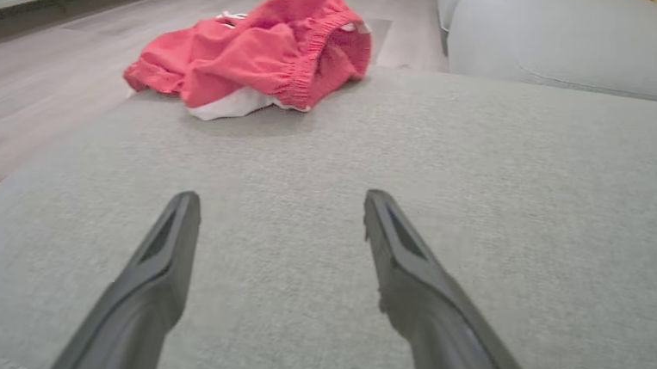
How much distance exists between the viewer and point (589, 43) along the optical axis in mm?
740

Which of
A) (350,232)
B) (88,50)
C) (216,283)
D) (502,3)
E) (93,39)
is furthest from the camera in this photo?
(93,39)

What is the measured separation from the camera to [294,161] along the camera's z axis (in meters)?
0.307

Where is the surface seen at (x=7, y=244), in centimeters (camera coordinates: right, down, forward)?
(-19.7, 3.8, 23.7)

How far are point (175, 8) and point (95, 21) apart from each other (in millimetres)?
499

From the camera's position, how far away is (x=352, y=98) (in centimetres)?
40.7

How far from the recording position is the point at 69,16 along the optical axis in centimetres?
196.9

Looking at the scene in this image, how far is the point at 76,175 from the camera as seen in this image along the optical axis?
0.289 meters

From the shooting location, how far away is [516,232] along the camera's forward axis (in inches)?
10.28

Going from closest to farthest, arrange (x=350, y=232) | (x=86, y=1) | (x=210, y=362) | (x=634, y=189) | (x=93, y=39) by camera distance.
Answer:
(x=210, y=362), (x=350, y=232), (x=634, y=189), (x=93, y=39), (x=86, y=1)

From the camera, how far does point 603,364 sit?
0.204 metres

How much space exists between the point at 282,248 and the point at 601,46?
73.7 cm

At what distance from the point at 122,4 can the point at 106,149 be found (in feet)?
7.958

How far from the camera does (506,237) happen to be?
0.257 metres

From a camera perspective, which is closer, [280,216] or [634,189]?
[280,216]

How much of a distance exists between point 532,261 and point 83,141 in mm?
340

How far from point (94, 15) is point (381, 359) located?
241.7 cm

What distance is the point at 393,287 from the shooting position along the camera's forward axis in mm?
87

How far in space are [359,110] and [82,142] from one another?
24.1 centimetres

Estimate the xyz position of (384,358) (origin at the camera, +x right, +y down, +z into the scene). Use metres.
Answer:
(0.026, 0.080, 0.200)

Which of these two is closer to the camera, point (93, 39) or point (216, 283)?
point (216, 283)

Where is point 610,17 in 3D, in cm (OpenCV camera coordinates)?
(57.6, -34.3, 89.9)

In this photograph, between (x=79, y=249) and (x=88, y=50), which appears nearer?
(x=79, y=249)
